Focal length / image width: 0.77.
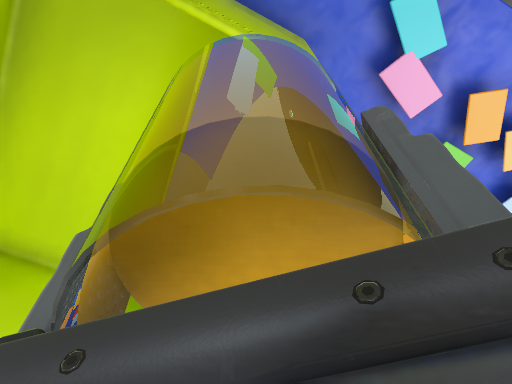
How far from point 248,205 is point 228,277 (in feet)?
0.092

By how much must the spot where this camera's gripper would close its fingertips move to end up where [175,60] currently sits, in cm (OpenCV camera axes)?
(-8.1, -12.6, 25.3)

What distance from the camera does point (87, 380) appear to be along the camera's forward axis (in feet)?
0.206

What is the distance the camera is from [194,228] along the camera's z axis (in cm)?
11.5

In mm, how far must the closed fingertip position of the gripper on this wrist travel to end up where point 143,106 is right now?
314

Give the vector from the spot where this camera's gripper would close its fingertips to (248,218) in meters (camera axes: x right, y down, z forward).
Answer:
(0.000, 0.017, -0.043)

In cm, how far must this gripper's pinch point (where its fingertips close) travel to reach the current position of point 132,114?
32.1

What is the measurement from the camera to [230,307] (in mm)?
66

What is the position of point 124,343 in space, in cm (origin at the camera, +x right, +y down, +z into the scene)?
(-2.2, 2.6, 6.7)

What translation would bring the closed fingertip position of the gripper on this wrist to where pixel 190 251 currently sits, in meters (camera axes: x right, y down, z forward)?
(-0.018, 0.027, -0.037)

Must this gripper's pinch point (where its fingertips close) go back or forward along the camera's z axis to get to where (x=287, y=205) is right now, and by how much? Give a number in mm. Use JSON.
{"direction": "back", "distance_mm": 45}

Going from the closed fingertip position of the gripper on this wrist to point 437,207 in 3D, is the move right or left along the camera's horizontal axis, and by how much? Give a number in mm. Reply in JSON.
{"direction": "right", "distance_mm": 43}

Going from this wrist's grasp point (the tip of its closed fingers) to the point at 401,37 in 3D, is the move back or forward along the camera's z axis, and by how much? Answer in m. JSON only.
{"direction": "forward", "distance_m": 0.229}

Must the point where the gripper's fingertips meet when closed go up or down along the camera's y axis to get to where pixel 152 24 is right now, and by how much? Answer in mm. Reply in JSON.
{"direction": "up", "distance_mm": 155}

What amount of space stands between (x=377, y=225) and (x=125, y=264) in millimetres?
76

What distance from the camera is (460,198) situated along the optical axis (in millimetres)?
89

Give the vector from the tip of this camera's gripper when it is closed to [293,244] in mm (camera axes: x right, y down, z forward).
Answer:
(13, 25, -37)

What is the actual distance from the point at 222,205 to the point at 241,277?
2.8 centimetres

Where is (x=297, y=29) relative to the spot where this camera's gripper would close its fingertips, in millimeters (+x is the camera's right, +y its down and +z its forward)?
(44, -155, 245)

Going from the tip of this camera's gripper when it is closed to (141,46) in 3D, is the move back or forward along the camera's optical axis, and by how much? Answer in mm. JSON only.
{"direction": "forward", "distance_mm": 244}
